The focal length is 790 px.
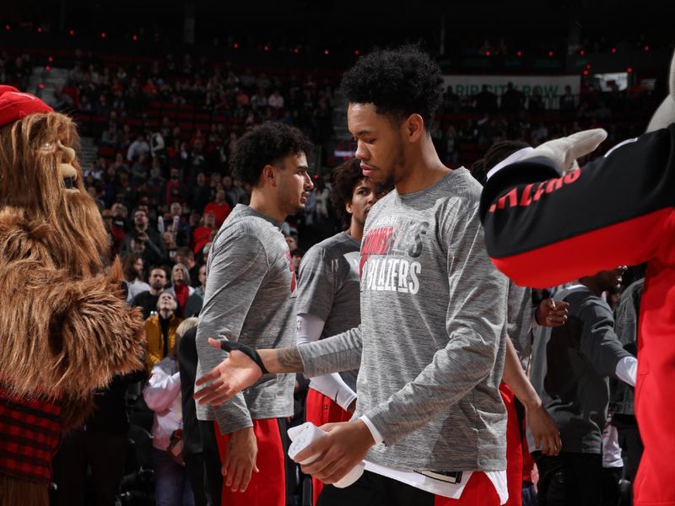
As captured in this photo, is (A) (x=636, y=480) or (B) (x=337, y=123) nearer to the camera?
(A) (x=636, y=480)

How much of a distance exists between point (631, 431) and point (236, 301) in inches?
98.3

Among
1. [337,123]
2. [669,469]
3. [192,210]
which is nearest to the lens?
[669,469]

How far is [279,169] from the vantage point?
352 centimetres

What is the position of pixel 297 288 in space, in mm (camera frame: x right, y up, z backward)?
(-186, -166, -3688)

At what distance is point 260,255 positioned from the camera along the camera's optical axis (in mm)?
3037

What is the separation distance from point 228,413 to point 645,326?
1.86m

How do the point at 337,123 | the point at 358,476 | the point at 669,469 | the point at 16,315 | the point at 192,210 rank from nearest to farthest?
the point at 669,469 < the point at 16,315 < the point at 358,476 < the point at 192,210 < the point at 337,123

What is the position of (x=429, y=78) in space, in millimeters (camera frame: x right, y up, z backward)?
(264, 506, -2295)

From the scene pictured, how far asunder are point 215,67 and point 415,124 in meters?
20.8

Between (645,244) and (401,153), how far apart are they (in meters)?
1.13

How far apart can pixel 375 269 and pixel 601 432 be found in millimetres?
2145

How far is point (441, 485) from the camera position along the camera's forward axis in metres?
1.98

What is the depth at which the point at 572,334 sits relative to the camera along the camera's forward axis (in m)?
3.81

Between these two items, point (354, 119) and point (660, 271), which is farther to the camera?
point (354, 119)

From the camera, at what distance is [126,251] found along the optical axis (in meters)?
10.5

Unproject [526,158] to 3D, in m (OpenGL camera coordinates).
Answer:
(0.33, 0.16, -1.37)

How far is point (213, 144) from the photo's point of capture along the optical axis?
18.0 metres

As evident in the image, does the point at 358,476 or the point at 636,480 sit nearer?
the point at 636,480

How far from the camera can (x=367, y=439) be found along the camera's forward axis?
1776 mm

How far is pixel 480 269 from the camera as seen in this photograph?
1950mm

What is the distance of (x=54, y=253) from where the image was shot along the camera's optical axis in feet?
5.94

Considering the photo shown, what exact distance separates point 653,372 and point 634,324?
336cm
